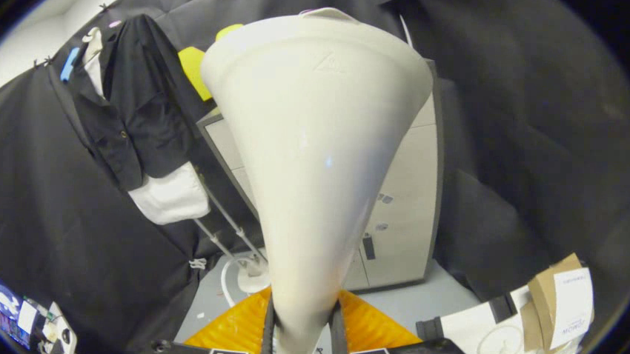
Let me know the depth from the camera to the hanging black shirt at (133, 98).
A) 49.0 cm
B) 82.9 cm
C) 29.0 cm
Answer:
A
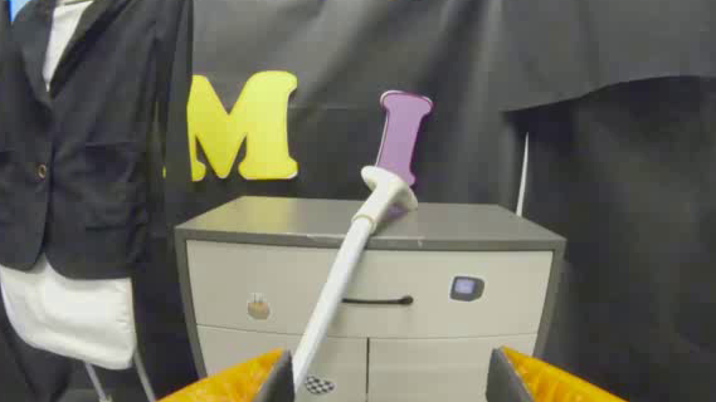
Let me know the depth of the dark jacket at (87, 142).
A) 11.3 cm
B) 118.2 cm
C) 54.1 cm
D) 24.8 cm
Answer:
C
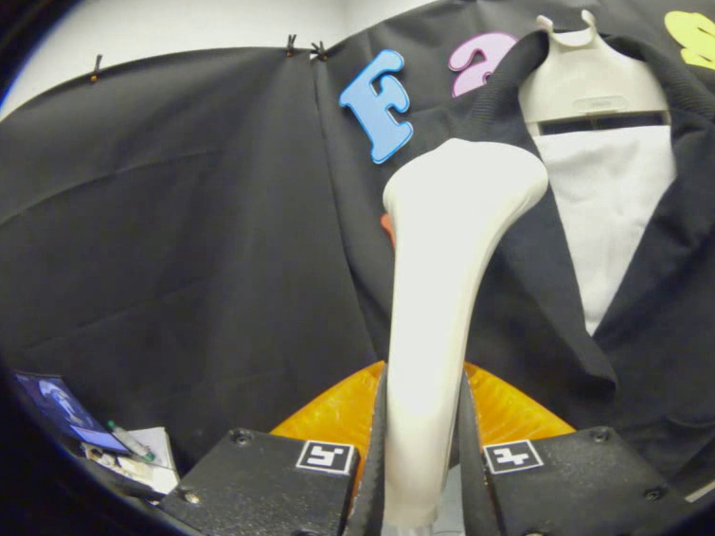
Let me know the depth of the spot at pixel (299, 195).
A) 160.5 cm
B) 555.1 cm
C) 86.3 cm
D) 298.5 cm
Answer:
C
